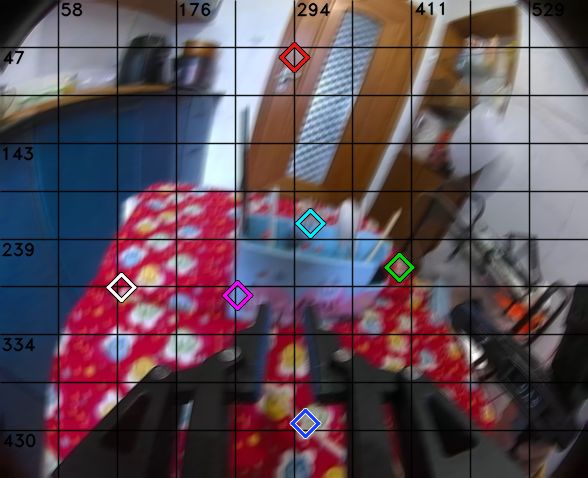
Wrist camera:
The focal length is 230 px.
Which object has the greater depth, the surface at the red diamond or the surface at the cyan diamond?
The surface at the red diamond, I'd say.
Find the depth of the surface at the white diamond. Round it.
About 23 centimetres from the camera.
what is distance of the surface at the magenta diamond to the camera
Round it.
It's about 23 centimetres away.
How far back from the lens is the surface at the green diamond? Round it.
Looks like 46 centimetres.
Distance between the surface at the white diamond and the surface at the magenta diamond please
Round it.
Around 16 centimetres.
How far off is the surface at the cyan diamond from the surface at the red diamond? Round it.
Estimated: 134 centimetres.
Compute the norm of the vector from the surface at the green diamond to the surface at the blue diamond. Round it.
39 centimetres
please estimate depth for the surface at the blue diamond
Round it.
The depth is 17 centimetres.
